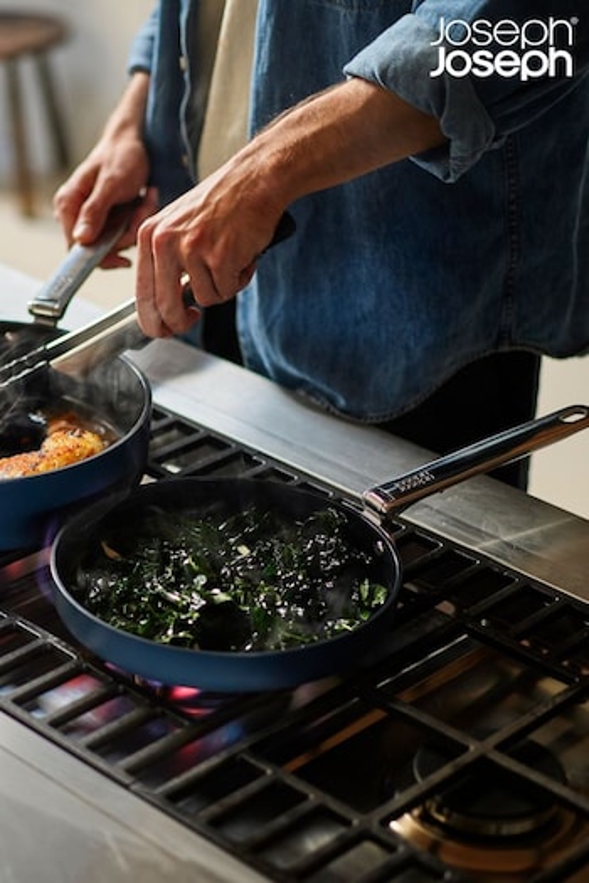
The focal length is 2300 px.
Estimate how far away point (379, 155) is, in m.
2.029
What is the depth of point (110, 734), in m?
1.745
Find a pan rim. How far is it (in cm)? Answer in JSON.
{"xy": [212, 658], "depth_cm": 174.3}
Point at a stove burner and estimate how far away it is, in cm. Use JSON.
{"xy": [490, 816], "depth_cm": 170.2}
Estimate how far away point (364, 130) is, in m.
2.014
